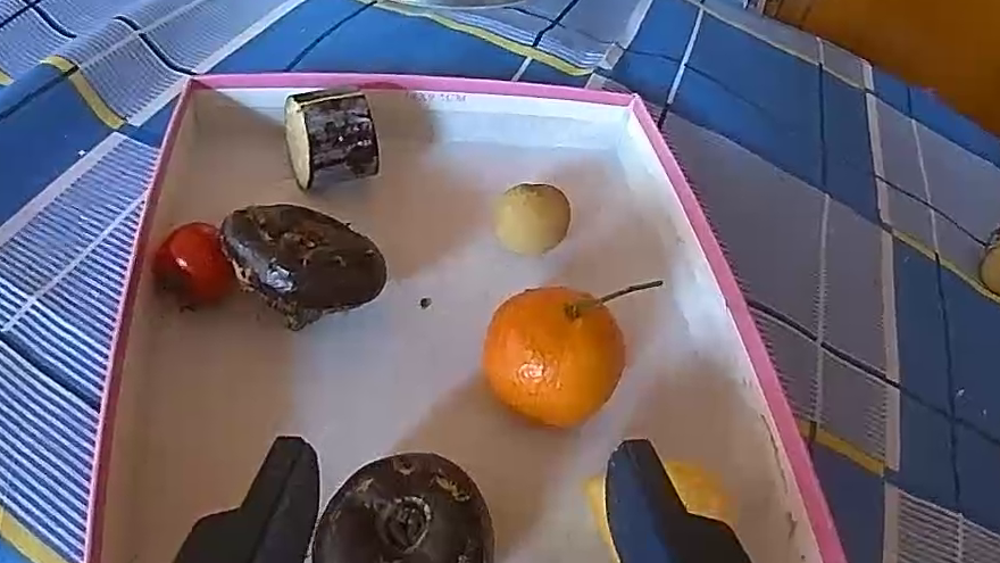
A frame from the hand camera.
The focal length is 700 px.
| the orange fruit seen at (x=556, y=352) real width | 40 millimetres |
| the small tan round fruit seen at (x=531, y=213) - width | 27 millimetres |
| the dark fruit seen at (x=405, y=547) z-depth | 153 millimetres |
